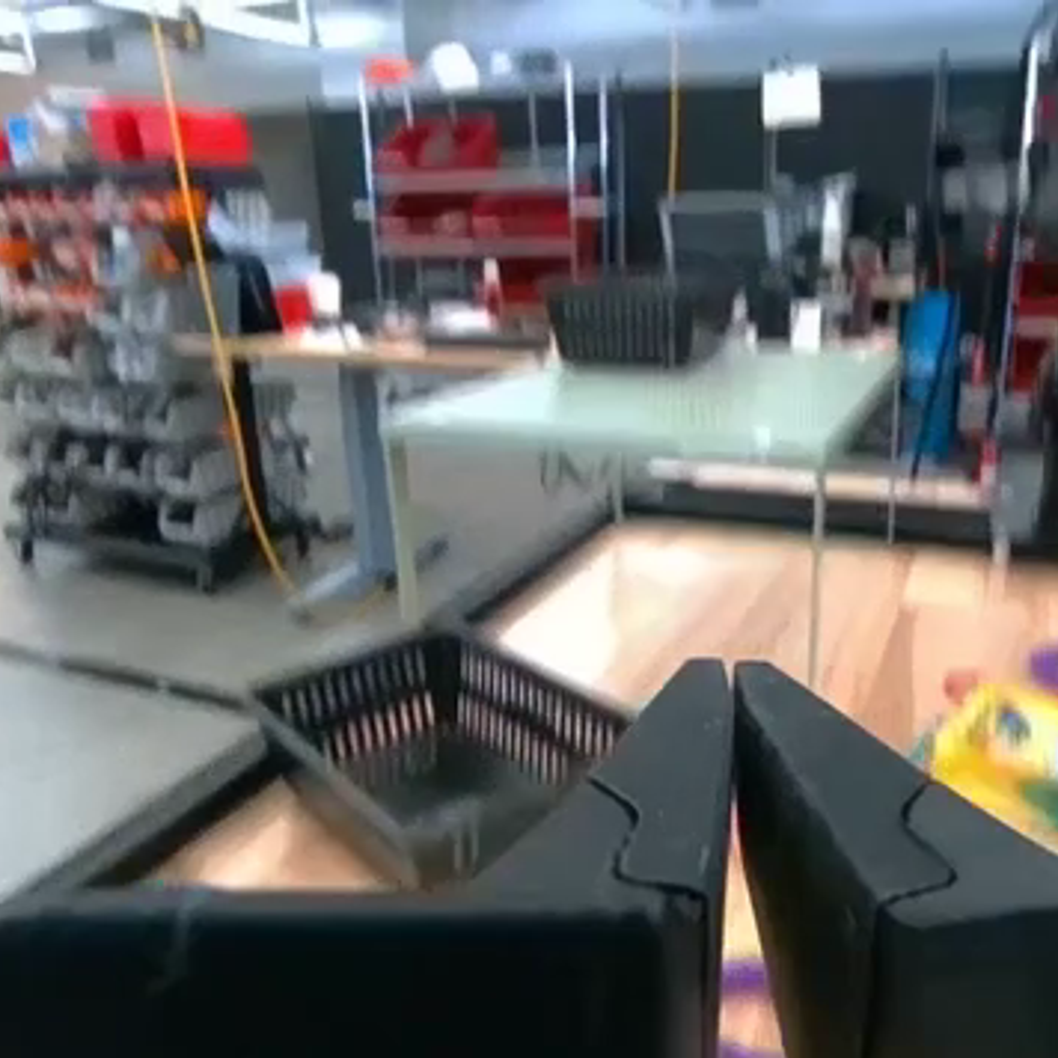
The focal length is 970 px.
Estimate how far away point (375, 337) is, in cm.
232.1
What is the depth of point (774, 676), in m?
0.100
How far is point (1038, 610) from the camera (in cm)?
62.8
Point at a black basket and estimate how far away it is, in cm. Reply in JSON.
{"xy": [628, 322], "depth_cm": 62.1}
